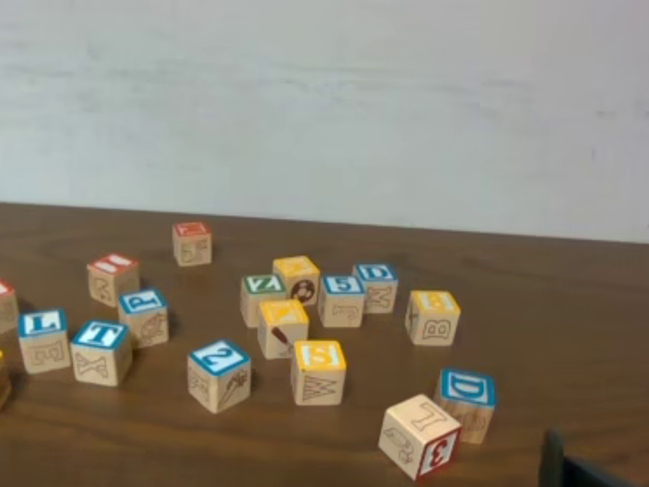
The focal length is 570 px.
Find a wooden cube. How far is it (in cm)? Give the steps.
Position in the image: (418, 440)
Opposite edges: (391, 407), (446, 462)
Size in pixels = sqrt((446 - 391)^2 + (462 - 407)^2) = 78 px
Physical size ≈ 4.5 cm
Distance = focal length * physical size / size in pixels = 570 * 4.5 / 78 = 32.9 cm
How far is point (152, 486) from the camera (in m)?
0.304
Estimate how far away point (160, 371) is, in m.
0.387
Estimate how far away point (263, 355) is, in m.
0.404
